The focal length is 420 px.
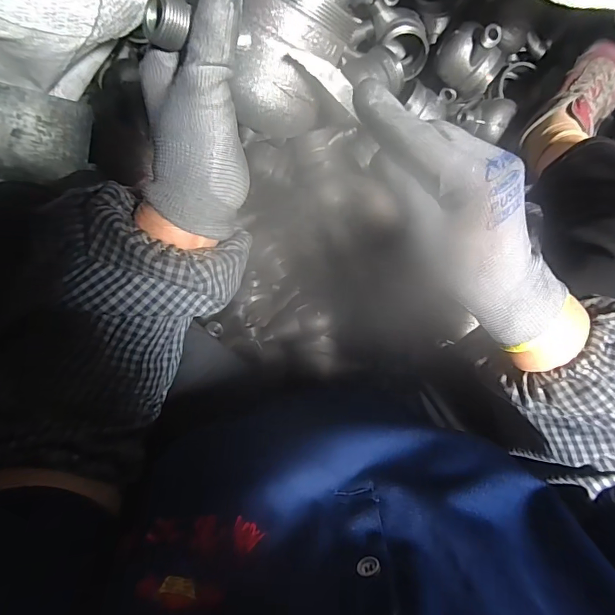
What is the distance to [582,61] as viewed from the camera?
0.544 m

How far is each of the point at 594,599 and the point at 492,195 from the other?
196 mm

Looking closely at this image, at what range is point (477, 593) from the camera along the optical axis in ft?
0.615

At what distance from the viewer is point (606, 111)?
1.864 ft

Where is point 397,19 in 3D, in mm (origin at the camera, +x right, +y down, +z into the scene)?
(136, -425, 620)

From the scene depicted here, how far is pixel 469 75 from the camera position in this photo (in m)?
0.594

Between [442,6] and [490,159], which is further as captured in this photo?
[442,6]

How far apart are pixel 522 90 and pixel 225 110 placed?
67.2 centimetres

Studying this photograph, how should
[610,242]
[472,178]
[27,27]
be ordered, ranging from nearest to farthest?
[472,178], [610,242], [27,27]

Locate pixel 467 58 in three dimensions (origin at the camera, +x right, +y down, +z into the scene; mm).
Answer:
(226, -345, 578)

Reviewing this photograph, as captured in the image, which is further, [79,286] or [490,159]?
[79,286]

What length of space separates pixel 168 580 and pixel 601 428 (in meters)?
0.255

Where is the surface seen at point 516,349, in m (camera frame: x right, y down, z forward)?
(0.130, 0.026, 0.256)

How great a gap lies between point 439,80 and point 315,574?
2.223 ft

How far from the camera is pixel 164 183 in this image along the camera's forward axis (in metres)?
0.239

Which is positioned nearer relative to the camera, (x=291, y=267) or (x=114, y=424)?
(x=114, y=424)

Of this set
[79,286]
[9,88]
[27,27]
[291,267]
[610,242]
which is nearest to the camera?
[79,286]

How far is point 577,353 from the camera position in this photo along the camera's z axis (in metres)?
0.251

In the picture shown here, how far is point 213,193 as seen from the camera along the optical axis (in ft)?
0.805

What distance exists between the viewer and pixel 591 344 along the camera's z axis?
24.9 centimetres

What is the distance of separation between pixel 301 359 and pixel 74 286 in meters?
0.400

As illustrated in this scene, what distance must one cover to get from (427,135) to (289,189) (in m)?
0.485

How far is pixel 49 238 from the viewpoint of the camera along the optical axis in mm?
265
